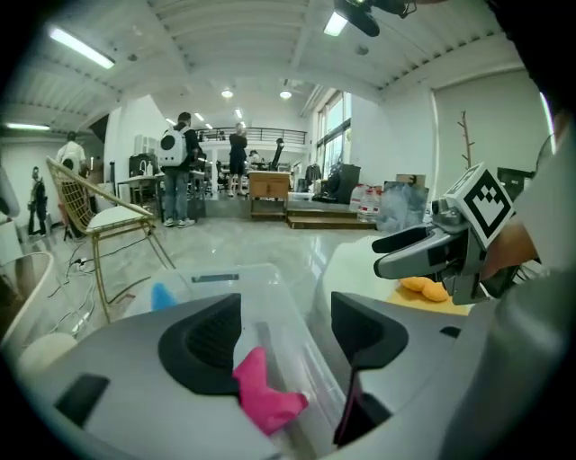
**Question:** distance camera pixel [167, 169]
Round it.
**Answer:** ~1.4 meters

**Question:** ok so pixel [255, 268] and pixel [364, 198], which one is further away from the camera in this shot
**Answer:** pixel [364, 198]

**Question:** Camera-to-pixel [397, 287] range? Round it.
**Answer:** ~0.5 meters

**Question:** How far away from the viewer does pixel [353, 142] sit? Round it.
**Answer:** ~3.4 meters

